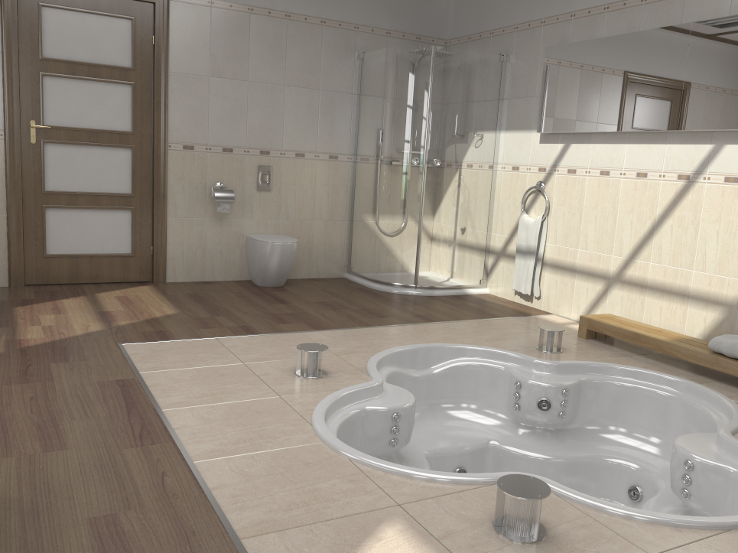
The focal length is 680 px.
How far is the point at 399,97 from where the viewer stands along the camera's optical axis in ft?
17.2

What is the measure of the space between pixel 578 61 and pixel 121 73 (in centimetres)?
320

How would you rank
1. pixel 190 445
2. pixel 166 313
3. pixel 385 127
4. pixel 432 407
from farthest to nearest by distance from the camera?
pixel 385 127, pixel 166 313, pixel 432 407, pixel 190 445

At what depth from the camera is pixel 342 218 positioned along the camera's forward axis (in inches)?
231

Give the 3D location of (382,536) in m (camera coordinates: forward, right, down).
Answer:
(1.84, 0.04, 0.71)

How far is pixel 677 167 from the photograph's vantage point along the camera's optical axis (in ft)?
13.2

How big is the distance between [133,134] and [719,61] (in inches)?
152

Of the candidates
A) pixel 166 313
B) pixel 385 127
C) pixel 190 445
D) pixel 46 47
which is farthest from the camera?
pixel 385 127

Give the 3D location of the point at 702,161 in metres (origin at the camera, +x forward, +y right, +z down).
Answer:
(3.87, 1.91, -0.66)

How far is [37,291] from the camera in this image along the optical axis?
4.66 metres

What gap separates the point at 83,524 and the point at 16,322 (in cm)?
238

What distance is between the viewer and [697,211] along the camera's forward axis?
12.8ft

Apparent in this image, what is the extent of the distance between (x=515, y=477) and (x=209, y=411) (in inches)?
50.4

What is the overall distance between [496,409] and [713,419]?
3.60ft

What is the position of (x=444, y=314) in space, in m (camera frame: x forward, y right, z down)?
(4.71, 0.53, 0.27)

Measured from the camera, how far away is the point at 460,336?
413 centimetres

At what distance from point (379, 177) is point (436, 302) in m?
1.12

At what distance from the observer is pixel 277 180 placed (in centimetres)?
554

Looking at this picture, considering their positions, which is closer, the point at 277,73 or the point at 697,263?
the point at 697,263

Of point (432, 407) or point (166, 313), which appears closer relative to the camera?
point (432, 407)

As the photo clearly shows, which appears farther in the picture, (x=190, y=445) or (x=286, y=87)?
(x=286, y=87)

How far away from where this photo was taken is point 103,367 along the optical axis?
3134 mm

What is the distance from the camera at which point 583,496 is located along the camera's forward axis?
6.89ft
